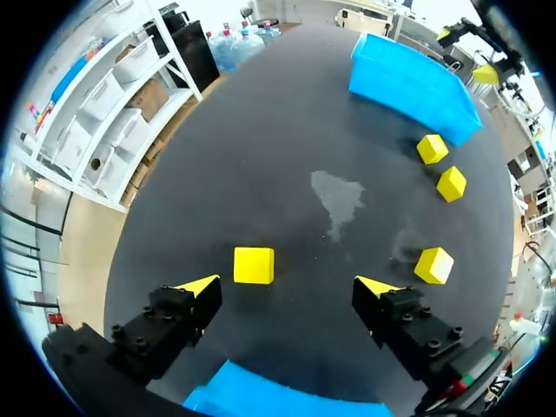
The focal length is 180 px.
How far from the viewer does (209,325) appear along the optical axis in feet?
0.506

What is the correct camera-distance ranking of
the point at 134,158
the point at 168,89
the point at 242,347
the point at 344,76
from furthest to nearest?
the point at 168,89
the point at 134,158
the point at 344,76
the point at 242,347

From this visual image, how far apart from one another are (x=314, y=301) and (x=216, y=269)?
10.2 centimetres

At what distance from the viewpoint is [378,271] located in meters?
0.163

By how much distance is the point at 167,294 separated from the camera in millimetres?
65

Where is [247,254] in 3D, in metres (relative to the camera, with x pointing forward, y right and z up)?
(0.148, -0.033, -0.035)

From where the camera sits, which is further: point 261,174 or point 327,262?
point 261,174

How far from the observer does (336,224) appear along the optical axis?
7.02 inches

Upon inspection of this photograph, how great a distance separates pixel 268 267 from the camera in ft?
0.477

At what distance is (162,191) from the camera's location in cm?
19.9

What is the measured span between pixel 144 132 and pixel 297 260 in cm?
137.0

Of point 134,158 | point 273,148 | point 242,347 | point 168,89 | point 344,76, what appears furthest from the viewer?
point 168,89

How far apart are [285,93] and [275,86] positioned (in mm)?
26

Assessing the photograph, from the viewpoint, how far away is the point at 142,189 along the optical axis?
0.202 meters

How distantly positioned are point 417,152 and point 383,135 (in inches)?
2.23

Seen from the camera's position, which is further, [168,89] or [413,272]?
[168,89]

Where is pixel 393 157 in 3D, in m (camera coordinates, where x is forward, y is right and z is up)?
(0.196, 0.135, 0.069)

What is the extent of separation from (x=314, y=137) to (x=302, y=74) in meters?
0.154

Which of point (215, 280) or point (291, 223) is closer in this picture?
point (215, 280)

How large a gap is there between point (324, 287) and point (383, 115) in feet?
0.809

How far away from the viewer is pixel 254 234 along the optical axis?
7.05 inches

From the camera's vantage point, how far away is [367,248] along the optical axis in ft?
0.558

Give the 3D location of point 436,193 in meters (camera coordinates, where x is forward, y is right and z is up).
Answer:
(0.181, 0.198, 0.025)
